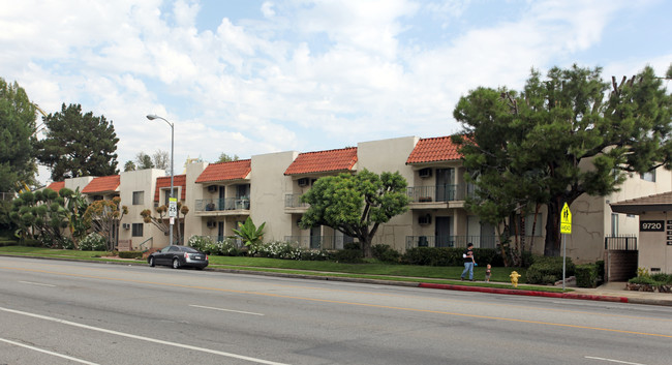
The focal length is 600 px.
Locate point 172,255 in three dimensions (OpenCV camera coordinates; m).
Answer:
(-8.83, 3.96, 32.47)

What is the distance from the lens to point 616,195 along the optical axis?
2820 cm

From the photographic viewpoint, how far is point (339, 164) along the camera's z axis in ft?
119

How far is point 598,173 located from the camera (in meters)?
22.9

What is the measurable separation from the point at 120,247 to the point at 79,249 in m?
3.46

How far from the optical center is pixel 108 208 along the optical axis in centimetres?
4875

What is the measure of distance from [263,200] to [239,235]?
2.88 metres

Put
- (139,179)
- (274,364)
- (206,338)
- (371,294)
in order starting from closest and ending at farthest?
(274,364), (206,338), (371,294), (139,179)

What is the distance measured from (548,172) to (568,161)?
1.69 meters

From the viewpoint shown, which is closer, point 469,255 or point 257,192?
point 469,255

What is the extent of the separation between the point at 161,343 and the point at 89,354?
114 cm

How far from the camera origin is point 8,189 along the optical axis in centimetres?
6538

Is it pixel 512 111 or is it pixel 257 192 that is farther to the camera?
pixel 257 192

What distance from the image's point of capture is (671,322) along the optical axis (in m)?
13.2

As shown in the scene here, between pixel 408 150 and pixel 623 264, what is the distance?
510 inches

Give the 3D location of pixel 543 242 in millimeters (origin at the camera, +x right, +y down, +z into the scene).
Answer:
(9877, 2857, 28703)

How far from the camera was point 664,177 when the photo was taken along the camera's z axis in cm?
3369

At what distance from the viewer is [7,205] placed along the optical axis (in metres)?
61.2

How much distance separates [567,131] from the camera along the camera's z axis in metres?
22.8

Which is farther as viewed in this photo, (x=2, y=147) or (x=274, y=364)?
(x=2, y=147)

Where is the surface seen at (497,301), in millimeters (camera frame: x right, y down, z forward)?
(4600, 3380, 17125)

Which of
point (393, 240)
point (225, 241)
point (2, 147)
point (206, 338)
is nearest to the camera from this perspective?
point (206, 338)

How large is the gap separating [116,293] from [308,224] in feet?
50.9
